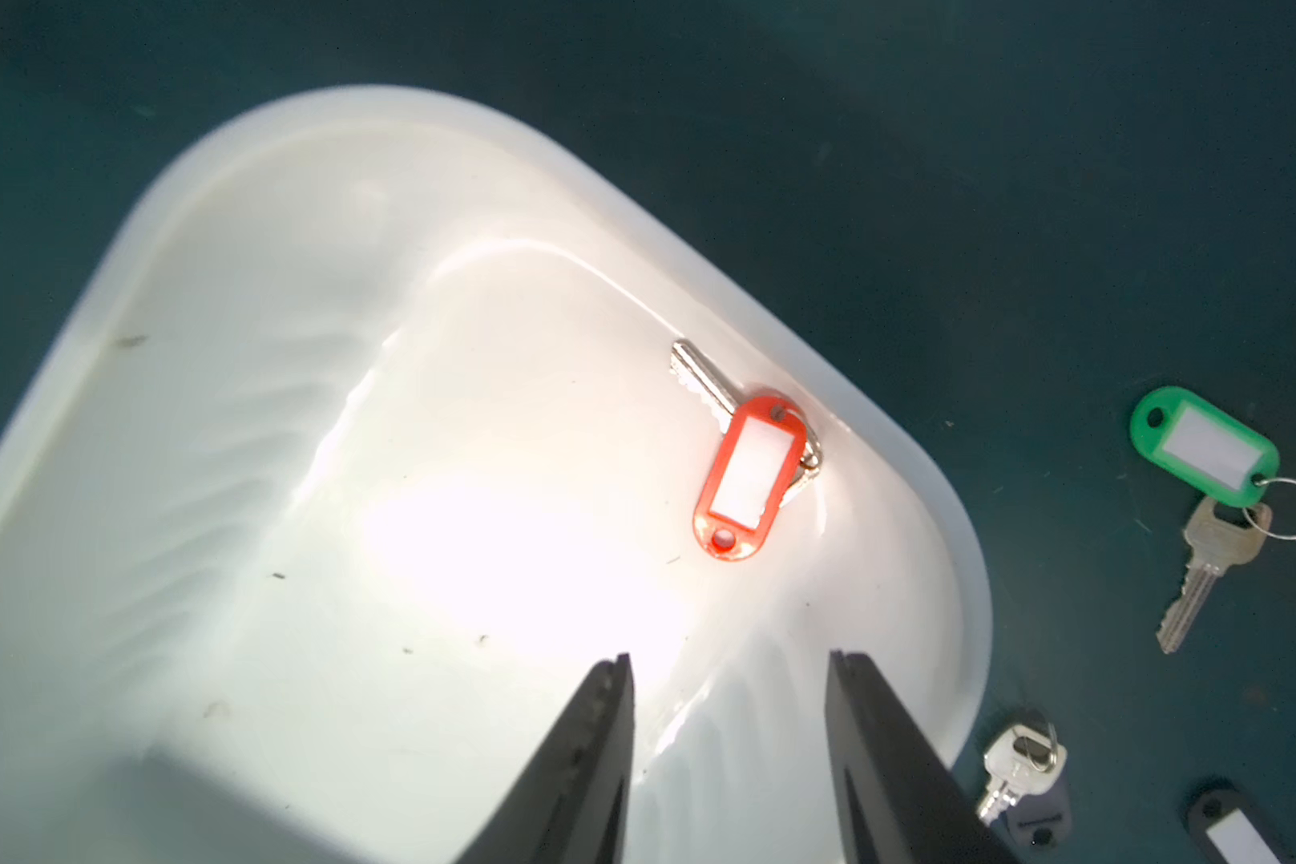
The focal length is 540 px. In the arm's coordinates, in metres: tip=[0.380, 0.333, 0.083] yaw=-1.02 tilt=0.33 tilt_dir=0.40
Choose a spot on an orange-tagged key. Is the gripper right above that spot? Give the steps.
Orange-tagged key: at (756, 465)
Where the gripper would land: (709, 554)
Error right in the image ~ 0.013 m
Error up in the image ~ 0.026 m
Image right, in the arm's axes = (cos(yaw), sin(yaw)) = (cos(-1.02), sin(-1.02)) = (0.523, -0.852)
Image up, in the arm's axes = (-sin(yaw), cos(yaw)) = (0.852, 0.523)
Move = error right * image right + error up * image up = 0.013 * (0.523, -0.852) + 0.026 * (0.852, 0.523) = (0.029, 0.003) m
Target = tip + move = (0.380, 0.333) + (0.029, 0.003) = (0.409, 0.336) m
Distance to move = sqrt(0.029**2 + 0.003**2) = 0.029 m
Lined up (within 0.02 m)? 0.029 >= 0.02, so no
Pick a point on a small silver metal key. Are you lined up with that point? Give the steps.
Small silver metal key: at (1226, 545)
Where the gripper would land: (709, 554)
Error right in the image ~ 0.164 m
Error up in the image ~ -0.001 m
Image right, in the arm's axes = (cos(yaw), sin(yaw)) = (cos(-1.02), sin(-1.02)) = (0.523, -0.852)
Image up, in the arm's axes = (-sin(yaw), cos(yaw)) = (0.852, 0.523)
Move = error right * image right + error up * image up = 0.164 * (0.523, -0.852) + (-0.001) * (0.852, 0.523) = (0.085, -0.140) m
Target = tip + move = (0.380, 0.333) + (0.085, -0.140) = (0.465, 0.193) m
Distance to move = sqrt(0.085**2 + (-0.140)**2) = 0.164 m
Lined up (within 0.02 m)? 0.164 >= 0.02, so no
